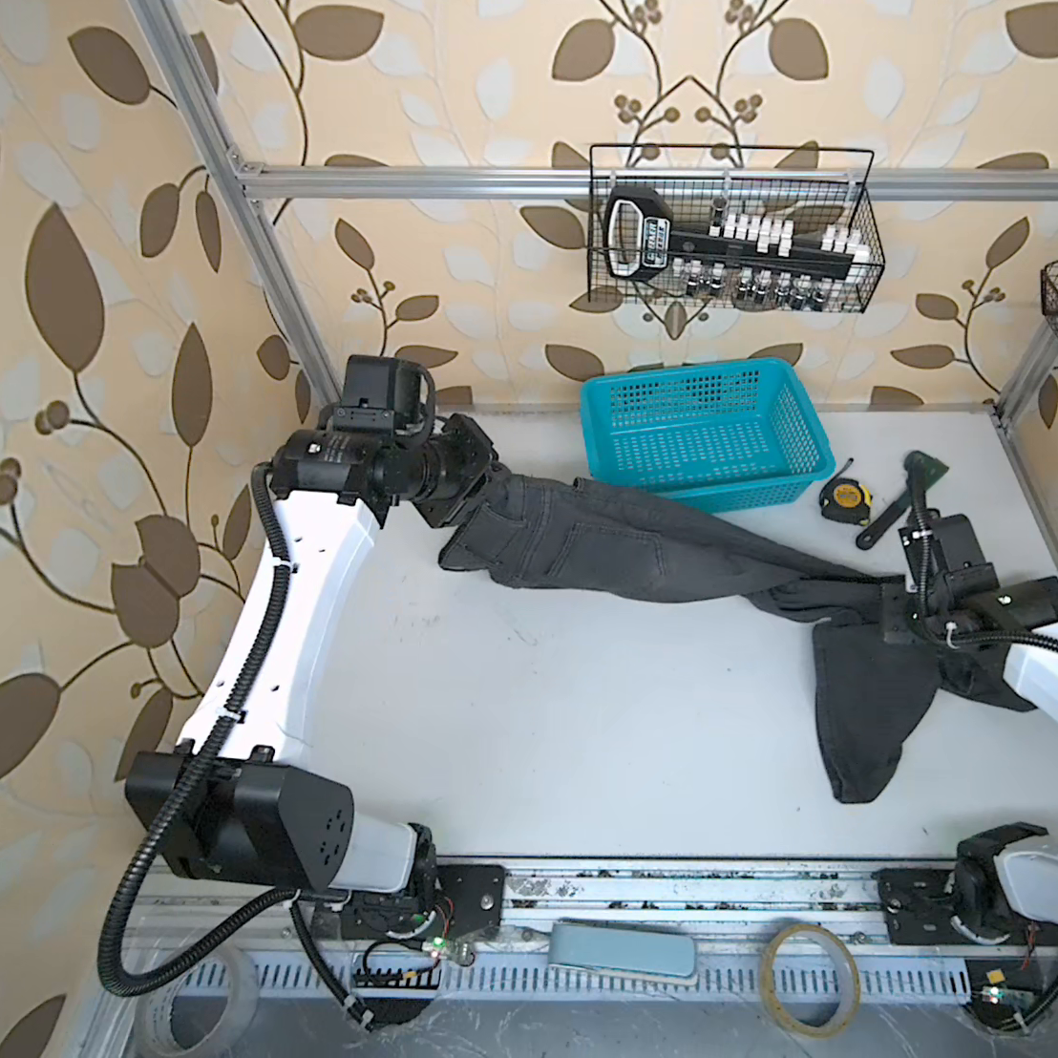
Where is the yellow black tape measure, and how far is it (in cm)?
(845, 499), 106.6 cm
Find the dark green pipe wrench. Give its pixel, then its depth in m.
(925, 468), 1.129 m
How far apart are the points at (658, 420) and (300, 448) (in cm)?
74.5
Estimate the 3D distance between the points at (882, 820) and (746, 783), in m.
0.162
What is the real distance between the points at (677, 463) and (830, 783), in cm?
53.0
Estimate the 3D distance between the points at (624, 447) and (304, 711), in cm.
78.8
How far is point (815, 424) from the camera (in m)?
1.069
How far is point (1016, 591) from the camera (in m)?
0.596
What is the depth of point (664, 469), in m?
1.149
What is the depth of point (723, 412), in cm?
120.1
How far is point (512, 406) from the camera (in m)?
1.261
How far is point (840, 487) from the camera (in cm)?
107.4
